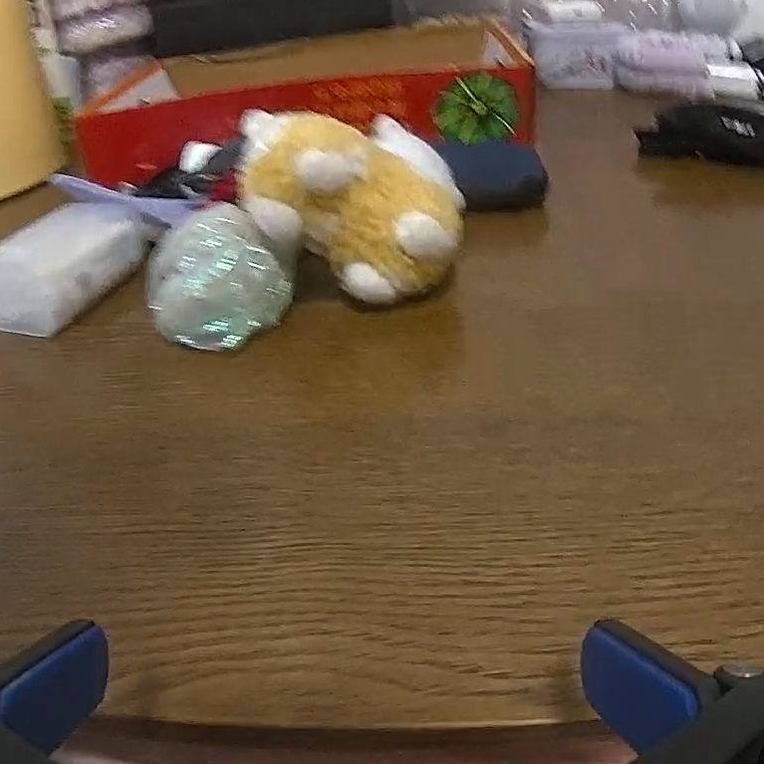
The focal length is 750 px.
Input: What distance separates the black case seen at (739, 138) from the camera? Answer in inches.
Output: 16.8
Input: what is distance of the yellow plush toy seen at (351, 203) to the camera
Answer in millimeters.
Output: 287
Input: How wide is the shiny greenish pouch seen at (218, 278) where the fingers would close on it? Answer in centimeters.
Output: 6.3
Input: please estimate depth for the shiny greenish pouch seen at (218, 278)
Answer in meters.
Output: 0.293
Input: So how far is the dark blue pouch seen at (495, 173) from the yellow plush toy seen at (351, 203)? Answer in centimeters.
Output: 14.1
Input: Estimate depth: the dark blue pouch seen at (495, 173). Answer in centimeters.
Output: 38.9
